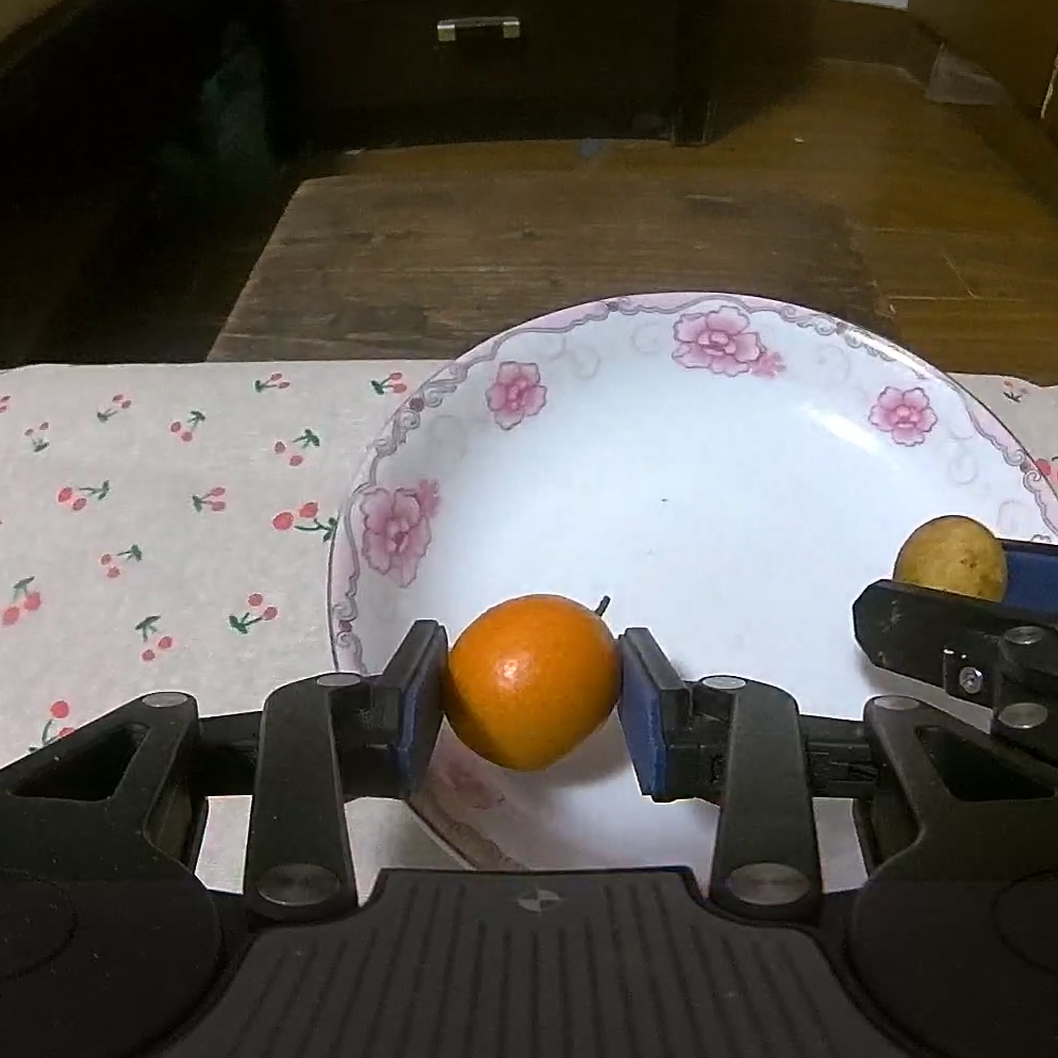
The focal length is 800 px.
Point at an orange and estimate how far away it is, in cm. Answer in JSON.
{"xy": [530, 673], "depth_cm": 13.5}
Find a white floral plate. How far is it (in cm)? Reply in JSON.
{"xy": [726, 466], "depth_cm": 22.6}
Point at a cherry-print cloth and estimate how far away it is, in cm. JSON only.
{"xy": [75, 544], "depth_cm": 21.6}
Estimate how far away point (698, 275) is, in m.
0.323
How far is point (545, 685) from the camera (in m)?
0.134
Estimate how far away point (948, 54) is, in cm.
101.7
